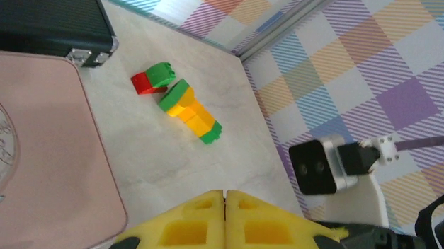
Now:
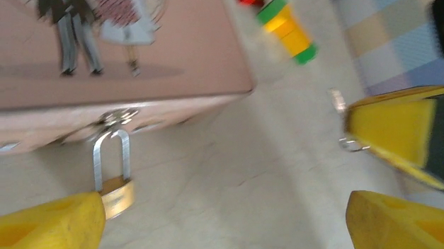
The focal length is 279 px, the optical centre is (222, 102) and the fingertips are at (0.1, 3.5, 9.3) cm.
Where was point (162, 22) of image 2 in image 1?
[6, 192]
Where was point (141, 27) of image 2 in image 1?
out of view
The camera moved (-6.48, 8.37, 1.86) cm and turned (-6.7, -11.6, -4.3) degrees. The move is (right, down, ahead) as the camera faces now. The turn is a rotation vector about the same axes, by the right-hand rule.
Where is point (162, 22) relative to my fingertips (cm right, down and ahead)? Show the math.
In image 1: (6, 192)
Lens distortion: small
Corrected for the turn = (6, 192) rotated by (6.7, 11.6, 4.3) degrees = (85, 137)
Disparity in y = 137 − 22 = 115 px
Pixels from centre = 137 − 102 = 35 px
Depth = (focal length × move down − pixels from centre × move ahead) / disparity = (279 × 8.37 − 35 × 1.86) / 115 = (2335.23 − 65.1) / 115 = 2270.13 / 115 = 19.7 cm
Right of the camera = (x − centre x) × depth / focal length = (162 − 222) × 19.7 / 279 = -4.2 cm
Down from the camera = (y − centre y) × depth / focal length = (22 − 102) × 19.7 / 279 = -5.6 cm
Offset = (right, down, depth) − fingertips = (-4.2, -5.6, 19.7) − (0.1, 3.5, 9.3) = (-4.3, -9.1, 10.4) cm
Between the fingers? no
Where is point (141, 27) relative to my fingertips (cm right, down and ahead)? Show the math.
In image 1: out of view, so can't triangulate
Depth by eye ≈ 18.6 cm
Right of the camera = (x − centre x) × depth / focal length = (141 − 222) × 18.6 / 279 = -5.4 cm
Down from the camera = (y − centre y) × depth / focal length = (27 − 102) × 18.6 / 279 = -5.0 cm
Offset = (right, down, depth) − fingertips = (-5.4, -5.0, 18.6) − (0.1, 3.5, 9.3) = (-5.5, -8.5, 9.3) cm
Between the fingers? no
